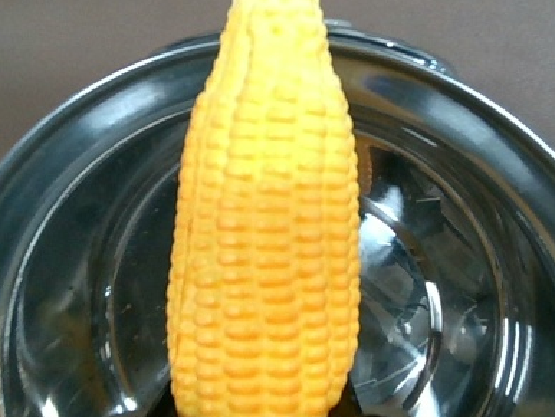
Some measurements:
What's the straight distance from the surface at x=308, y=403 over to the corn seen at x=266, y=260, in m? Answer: 0.033 meters
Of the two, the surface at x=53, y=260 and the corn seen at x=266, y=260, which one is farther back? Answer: the surface at x=53, y=260
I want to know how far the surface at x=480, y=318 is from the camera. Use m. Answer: 0.220 meters
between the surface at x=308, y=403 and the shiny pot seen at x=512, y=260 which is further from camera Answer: the shiny pot seen at x=512, y=260
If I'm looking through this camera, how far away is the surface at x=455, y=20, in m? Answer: 0.277 meters
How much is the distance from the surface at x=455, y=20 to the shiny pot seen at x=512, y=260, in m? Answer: 0.138 meters
